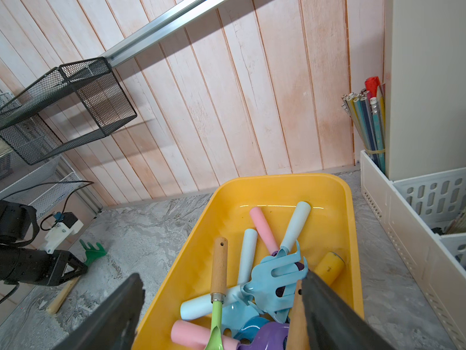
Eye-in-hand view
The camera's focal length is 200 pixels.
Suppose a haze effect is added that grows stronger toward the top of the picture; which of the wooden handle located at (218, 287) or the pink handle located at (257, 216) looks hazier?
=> The pink handle.
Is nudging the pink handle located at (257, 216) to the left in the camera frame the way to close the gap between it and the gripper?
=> Yes.
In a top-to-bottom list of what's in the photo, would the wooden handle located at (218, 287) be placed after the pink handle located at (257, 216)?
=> Yes.
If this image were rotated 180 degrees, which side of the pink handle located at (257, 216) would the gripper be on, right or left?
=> Right.
